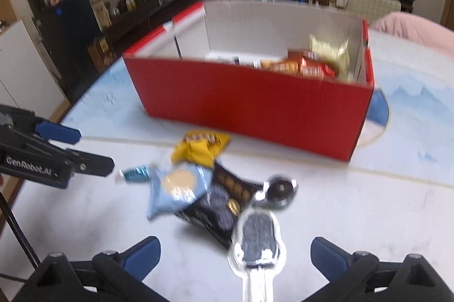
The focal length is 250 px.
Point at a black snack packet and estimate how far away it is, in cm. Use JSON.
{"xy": [217, 212], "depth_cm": 21.1}
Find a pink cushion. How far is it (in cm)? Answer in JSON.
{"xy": [416, 29], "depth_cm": 51.9}
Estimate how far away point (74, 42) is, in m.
1.563
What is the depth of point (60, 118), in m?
1.663
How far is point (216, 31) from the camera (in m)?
0.387
